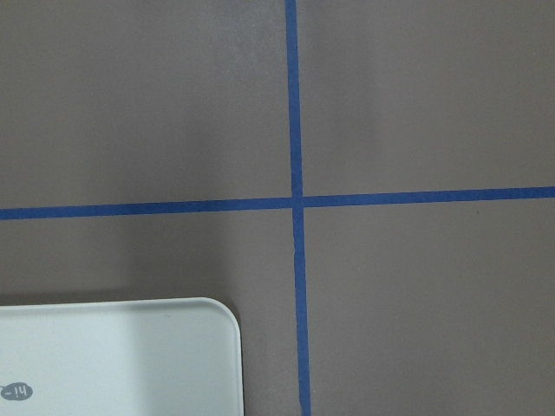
Depth to the surface at (53, 93), please.
Roughly 362 mm from the viewpoint.
depth of the surface at (129, 191)
362 mm, roughly.
Find the distance between the surface at (330, 345) and the camera.
Somewhere near 363 mm.
